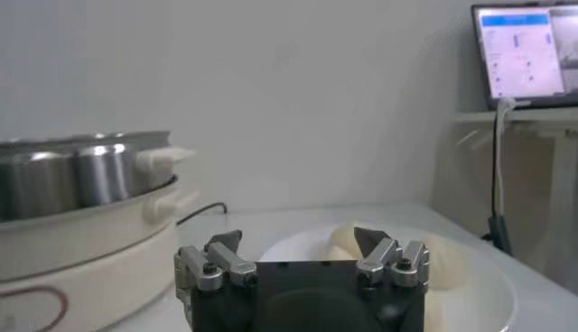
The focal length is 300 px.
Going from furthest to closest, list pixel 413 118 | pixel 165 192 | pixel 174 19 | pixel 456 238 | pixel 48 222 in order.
pixel 413 118 → pixel 174 19 → pixel 456 238 → pixel 165 192 → pixel 48 222

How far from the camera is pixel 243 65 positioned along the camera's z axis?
662mm

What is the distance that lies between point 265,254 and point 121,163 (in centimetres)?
24.7

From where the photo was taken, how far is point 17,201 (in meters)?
0.276

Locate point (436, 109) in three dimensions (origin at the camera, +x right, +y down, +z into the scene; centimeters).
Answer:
(34.8, -14.7, 70.9)

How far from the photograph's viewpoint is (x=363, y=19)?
662 mm

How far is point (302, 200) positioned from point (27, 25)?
70.0 cm

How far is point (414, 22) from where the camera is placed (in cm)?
67.2

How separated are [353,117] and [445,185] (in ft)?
0.967

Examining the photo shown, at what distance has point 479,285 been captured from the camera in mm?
366

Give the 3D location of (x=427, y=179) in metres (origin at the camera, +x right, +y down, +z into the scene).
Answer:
(0.341, 0.022, 0.741)

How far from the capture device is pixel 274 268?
16.2cm

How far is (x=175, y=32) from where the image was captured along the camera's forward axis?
2.097 feet

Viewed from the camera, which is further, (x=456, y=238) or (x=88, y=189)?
(x=456, y=238)

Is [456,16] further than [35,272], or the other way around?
[456,16]

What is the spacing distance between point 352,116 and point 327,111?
62mm

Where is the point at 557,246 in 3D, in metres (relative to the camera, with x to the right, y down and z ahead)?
(0.449, 0.127, 0.496)

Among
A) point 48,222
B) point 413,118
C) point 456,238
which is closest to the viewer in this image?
point 48,222

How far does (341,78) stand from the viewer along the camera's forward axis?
2.236ft

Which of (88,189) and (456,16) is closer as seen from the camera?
(88,189)

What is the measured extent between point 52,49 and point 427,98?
84.0 cm

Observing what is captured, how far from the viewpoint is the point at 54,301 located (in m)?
0.297

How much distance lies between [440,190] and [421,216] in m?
0.136
